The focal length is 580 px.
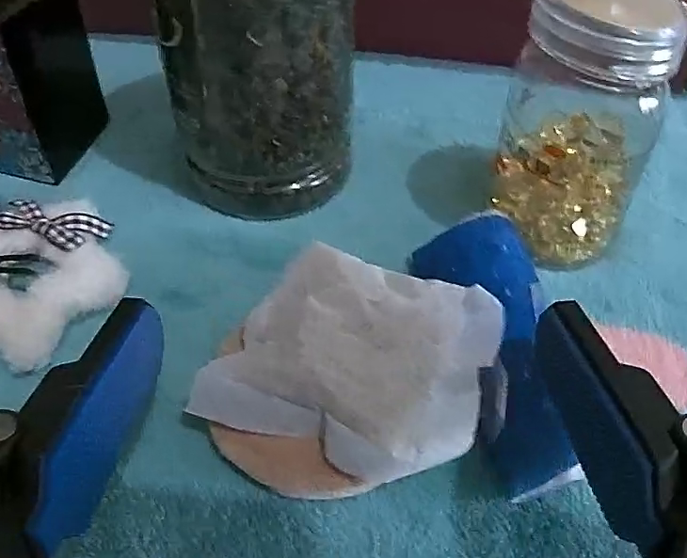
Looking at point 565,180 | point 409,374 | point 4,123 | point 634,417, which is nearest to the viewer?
point 634,417

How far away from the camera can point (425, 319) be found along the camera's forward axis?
12.7 centimetres

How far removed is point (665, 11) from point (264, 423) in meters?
0.130

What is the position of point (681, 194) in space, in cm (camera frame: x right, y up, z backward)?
(11.9, 2.5, -17.9)

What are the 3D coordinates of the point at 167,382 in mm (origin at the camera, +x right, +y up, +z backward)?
(-44, -27, -142)

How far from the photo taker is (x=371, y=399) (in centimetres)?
11.2

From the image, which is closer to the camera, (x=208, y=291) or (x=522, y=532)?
(x=522, y=532)

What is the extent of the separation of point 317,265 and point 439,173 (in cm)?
7.0

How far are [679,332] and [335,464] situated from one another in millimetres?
102

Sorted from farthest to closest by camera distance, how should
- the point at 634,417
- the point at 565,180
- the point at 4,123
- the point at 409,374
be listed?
1. the point at 4,123
2. the point at 565,180
3. the point at 409,374
4. the point at 634,417

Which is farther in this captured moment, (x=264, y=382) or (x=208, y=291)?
(x=208, y=291)

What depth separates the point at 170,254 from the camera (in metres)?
0.169

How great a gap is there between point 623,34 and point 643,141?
0.114ft

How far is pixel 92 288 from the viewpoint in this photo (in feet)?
0.492

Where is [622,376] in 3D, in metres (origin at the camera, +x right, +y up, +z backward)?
(0.044, -0.017, -0.085)

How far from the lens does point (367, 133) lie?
20.3 cm

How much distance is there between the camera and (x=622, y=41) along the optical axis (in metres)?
0.108

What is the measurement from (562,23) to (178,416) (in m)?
0.128

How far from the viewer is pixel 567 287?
15.8 cm

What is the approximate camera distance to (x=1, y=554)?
0.178ft

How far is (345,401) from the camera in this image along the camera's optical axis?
0.369 ft

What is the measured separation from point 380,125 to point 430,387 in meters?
0.120

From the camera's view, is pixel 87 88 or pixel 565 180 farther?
pixel 87 88
